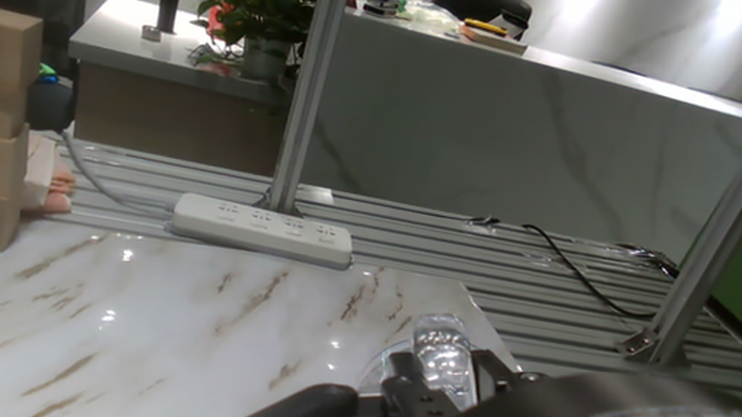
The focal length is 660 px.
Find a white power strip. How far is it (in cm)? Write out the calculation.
Position in the image: (213, 220)
Edges: (174, 211), (352, 251)
Size in pixels = sqrt((352 - 174)^2 + (251 - 211)^2) = 182 px
Real size: about 22.1 cm
Depth = focal length * real size / size in pixels = 660 * 22.1 / 182 = 80.1 cm
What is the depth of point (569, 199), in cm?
214.4
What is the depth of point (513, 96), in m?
1.98
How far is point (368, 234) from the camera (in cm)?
94.0
